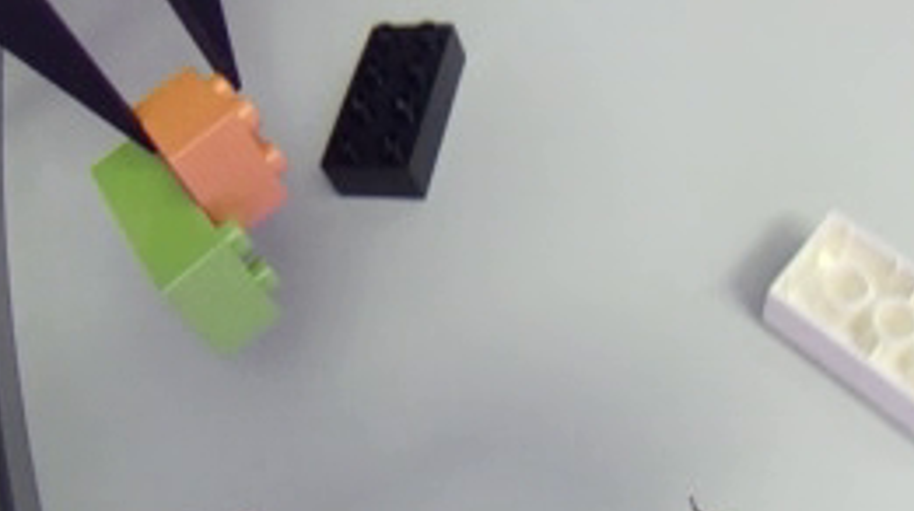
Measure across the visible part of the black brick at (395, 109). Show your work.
True size ≈ 3.6 cm
Edge pixels: (343, 95), (448, 125)
Apparent size = √((448 - 343)² + (125 - 95)²) = 109 px
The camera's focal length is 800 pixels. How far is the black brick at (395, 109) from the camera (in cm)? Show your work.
Depth = focal length · true size / apparent size = 800 · 3.6 / 109 = 26.4 cm
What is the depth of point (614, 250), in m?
0.234
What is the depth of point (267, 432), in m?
0.237
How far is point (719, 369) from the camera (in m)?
0.213
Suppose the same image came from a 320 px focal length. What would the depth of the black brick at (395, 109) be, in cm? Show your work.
Depth = focal length · true size / apparent size = 320 · 3.6 / 109 = 10.6 cm
